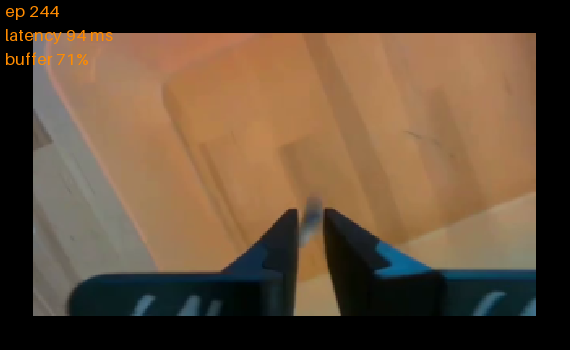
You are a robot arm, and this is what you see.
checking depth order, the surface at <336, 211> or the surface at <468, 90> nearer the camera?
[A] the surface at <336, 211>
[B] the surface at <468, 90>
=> [A] the surface at <336, 211>
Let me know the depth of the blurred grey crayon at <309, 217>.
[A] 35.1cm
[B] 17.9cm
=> [B] 17.9cm
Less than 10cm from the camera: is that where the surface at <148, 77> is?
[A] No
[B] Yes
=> [A] No
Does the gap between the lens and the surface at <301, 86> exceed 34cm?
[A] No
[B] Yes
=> [A] No
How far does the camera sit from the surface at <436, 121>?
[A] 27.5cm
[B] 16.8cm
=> [B] 16.8cm
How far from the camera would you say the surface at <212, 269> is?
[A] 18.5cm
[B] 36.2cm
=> [A] 18.5cm
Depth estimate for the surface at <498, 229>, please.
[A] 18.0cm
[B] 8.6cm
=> [A] 18.0cm
